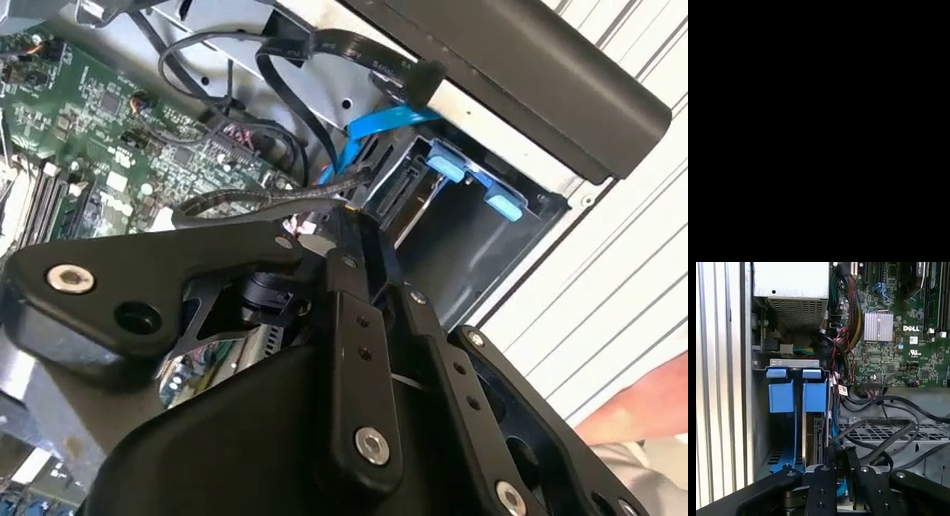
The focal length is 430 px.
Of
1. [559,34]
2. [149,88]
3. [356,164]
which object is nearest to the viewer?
[559,34]

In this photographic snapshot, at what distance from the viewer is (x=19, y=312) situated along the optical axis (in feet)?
0.210

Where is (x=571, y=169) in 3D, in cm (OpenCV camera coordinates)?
(8.9, -3.3, 16.4)

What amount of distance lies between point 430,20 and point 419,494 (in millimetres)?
140

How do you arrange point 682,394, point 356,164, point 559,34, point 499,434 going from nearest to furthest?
1. point 499,434
2. point 559,34
3. point 356,164
4. point 682,394

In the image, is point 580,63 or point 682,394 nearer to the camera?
point 580,63

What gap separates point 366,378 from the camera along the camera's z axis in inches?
3.15

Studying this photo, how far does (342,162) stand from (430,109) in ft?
0.265

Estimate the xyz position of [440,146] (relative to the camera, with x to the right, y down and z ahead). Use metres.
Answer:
(0.040, -0.045, 0.176)

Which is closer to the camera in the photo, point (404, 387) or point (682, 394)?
point (404, 387)

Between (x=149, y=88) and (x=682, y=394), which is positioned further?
(x=682, y=394)

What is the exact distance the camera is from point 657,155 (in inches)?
12.48

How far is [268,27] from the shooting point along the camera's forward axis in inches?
8.14

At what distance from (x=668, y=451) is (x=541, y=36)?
76.4 cm

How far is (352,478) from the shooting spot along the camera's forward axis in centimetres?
6.1

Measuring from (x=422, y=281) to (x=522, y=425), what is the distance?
0.165m

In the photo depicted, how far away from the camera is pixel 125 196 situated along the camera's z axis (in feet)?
1.088

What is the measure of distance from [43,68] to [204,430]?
13.27 inches

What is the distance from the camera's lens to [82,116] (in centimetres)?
30.7

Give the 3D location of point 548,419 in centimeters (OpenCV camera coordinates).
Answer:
(4.8, 3.8, 9.8)

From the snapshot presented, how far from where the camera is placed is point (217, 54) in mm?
296

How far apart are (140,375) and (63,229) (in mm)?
323

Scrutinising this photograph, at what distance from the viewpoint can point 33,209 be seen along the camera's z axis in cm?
32.8
